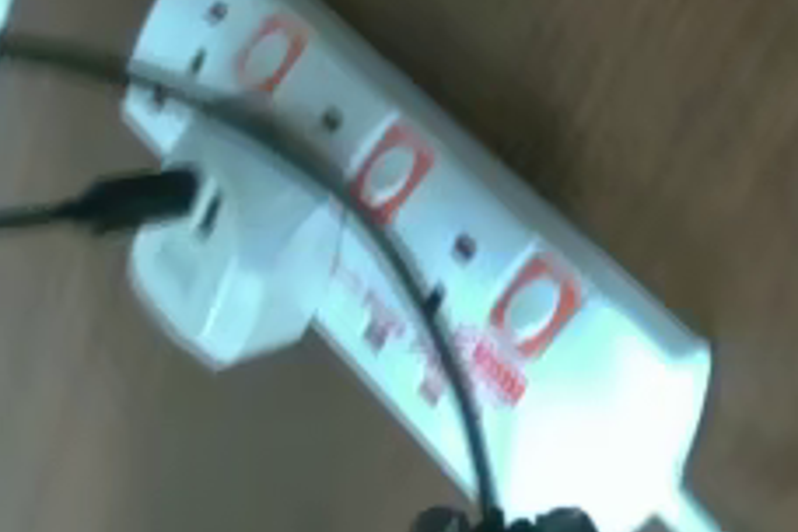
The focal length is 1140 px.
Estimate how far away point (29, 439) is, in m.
0.469
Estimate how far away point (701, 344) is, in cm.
27.1
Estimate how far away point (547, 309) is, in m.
0.273
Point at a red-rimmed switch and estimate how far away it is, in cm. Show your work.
Position in the image: (540, 299)
Endpoints: (509, 340), (564, 272)
Size in pixels = sqrt((564 - 509)^2 + (340 - 272)^2) = 87 px
Real size ≈ 2.2 cm
Depth = focal length * real size / size in pixels = 1140 * 2.2 / 87 = 28.8 cm
